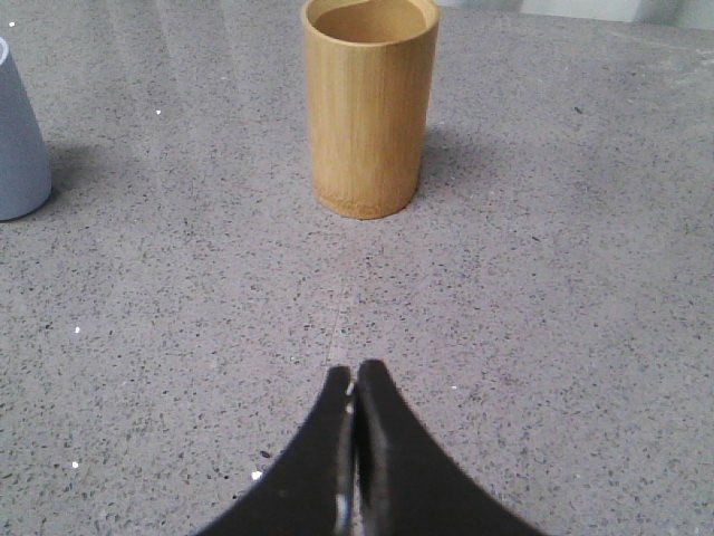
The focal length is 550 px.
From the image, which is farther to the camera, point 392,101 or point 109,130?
point 109,130

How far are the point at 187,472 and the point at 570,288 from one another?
247 millimetres

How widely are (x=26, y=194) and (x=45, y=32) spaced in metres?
0.283

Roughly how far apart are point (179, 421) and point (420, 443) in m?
0.233

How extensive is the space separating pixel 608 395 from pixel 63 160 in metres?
0.410

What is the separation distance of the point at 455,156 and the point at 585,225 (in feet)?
0.367

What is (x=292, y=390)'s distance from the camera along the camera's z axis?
297 millimetres

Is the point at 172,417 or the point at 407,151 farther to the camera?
the point at 407,151

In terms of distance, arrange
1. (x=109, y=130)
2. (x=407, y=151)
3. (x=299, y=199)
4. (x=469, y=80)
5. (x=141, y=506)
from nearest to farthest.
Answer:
(x=141, y=506), (x=407, y=151), (x=299, y=199), (x=109, y=130), (x=469, y=80)

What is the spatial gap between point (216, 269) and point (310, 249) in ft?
0.204

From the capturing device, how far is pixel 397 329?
325mm

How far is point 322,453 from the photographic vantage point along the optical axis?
79mm

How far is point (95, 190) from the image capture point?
0.403 m

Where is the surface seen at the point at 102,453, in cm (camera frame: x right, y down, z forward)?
(-12.3, 9.7, 27.2)

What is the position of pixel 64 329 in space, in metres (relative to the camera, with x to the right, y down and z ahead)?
(-0.167, 0.043, 0.320)

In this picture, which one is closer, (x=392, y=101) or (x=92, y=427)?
(x=92, y=427)

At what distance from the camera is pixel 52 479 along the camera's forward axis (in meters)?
0.263

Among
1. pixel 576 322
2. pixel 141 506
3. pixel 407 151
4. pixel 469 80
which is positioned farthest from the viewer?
pixel 469 80

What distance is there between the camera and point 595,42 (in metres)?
0.576

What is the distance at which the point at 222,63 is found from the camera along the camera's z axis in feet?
1.745

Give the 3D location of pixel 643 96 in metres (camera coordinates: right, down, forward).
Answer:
(0.266, -0.145, 0.508)

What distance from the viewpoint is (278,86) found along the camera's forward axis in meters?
0.506

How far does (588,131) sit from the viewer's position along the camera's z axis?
18.46 inches
